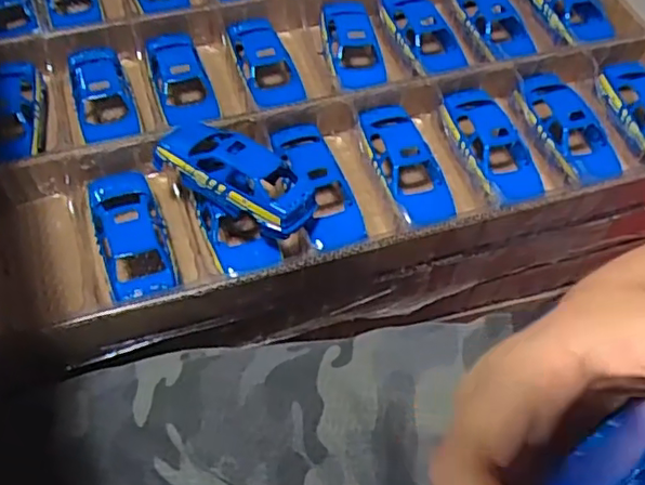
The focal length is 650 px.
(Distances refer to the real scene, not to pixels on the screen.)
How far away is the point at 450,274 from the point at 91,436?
309 mm

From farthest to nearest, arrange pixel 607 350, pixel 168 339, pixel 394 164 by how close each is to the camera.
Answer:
pixel 394 164
pixel 168 339
pixel 607 350

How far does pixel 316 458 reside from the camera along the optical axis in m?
0.40

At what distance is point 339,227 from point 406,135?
105mm

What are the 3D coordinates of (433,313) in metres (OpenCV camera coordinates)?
(0.102, 0.065, 0.599)

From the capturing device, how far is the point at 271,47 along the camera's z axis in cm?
60.8

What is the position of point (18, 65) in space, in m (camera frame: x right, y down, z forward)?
(-0.273, -0.159, 0.586)

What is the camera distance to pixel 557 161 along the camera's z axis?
1.888 feet

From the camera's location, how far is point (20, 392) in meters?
0.42

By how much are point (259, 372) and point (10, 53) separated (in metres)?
0.38

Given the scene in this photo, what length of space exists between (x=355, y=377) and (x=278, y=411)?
0.175ft

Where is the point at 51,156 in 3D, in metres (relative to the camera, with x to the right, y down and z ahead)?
(-0.213, -0.068, 0.512)

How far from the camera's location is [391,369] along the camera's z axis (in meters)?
0.42

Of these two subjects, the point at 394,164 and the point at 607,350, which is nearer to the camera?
the point at 607,350

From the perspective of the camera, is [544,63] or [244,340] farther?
[544,63]

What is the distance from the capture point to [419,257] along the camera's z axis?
0.53 meters

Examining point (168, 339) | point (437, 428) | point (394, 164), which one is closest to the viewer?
point (437, 428)

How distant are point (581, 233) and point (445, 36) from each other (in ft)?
0.77

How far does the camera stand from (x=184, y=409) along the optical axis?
16.34 inches

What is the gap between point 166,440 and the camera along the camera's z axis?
41.0 centimetres

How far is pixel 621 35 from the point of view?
2.144 feet

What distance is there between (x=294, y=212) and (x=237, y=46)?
24.4 centimetres

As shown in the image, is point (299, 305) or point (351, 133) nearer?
point (299, 305)
